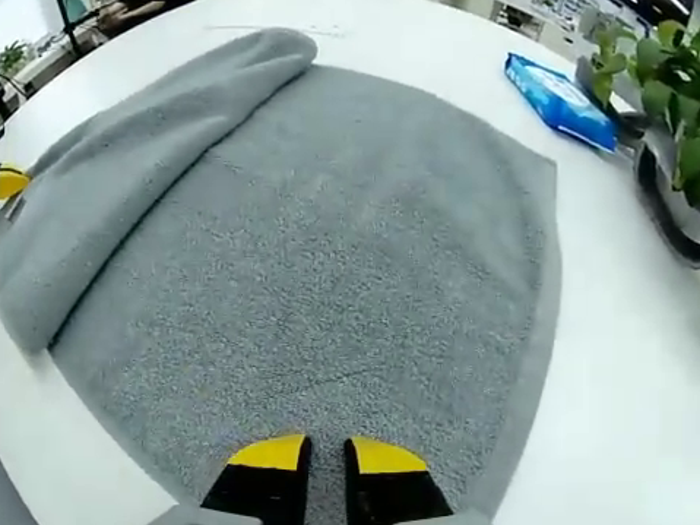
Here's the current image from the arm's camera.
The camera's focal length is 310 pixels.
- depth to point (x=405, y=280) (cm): 15
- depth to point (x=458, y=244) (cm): 16
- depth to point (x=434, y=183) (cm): 18
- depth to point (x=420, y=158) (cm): 19
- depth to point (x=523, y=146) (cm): 23
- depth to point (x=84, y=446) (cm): 9
